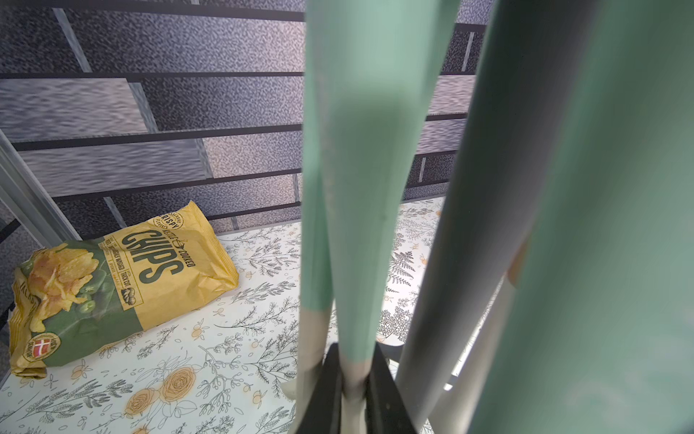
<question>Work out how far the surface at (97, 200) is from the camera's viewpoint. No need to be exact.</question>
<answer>roughly 46 centimetres</answer>
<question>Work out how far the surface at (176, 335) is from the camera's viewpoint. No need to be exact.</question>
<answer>roughly 36 centimetres</answer>
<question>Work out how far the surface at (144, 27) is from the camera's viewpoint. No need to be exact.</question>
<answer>roughly 36 centimetres</answer>
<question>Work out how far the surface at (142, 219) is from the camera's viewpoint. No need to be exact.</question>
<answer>roughly 51 centimetres</answer>
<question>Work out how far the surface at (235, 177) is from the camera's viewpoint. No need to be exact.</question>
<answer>roughly 52 centimetres</answer>
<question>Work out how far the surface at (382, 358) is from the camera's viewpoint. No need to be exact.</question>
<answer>roughly 8 centimetres</answer>
